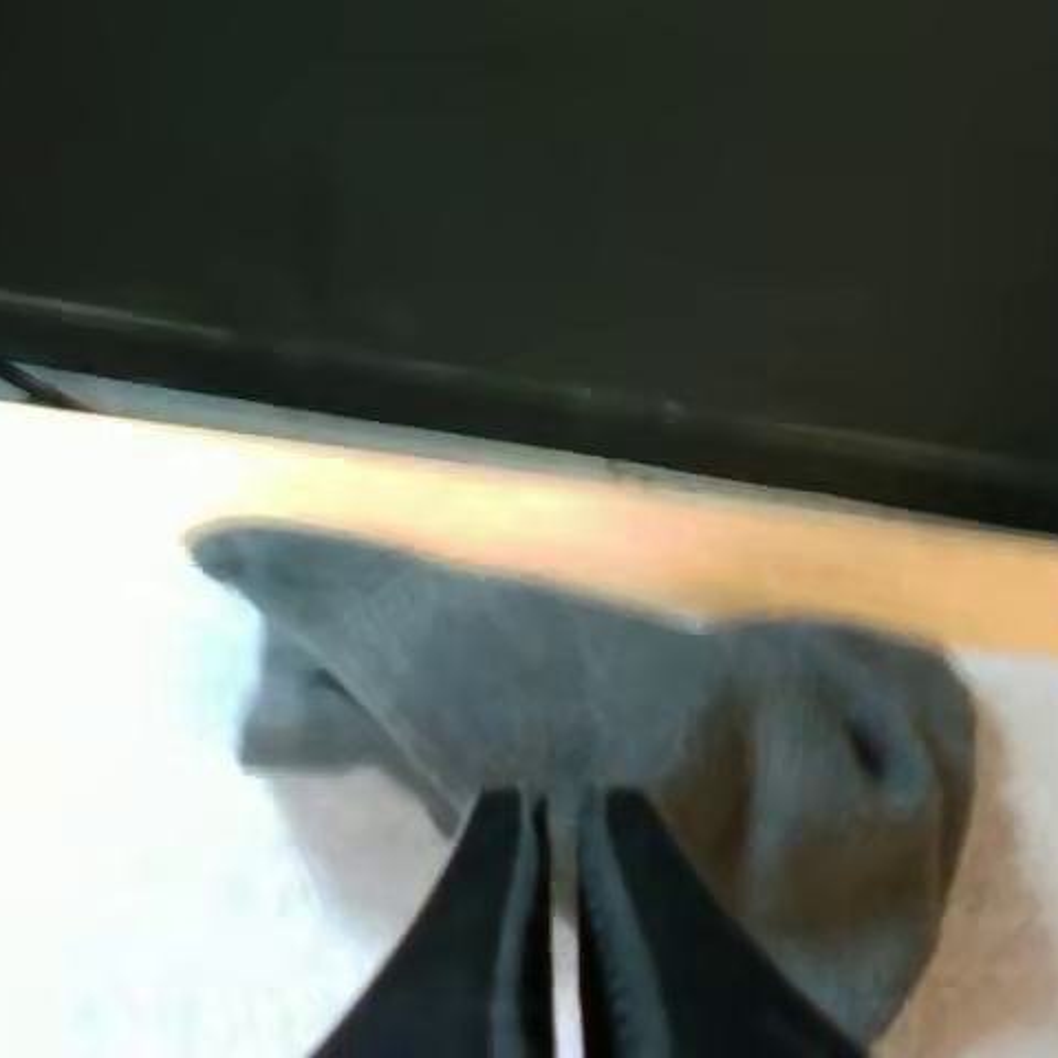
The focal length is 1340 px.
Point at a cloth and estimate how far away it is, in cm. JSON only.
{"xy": [801, 750], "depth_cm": 36.5}
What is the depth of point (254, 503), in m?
0.42
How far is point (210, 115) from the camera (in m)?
0.53
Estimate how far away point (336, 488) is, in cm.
42.4
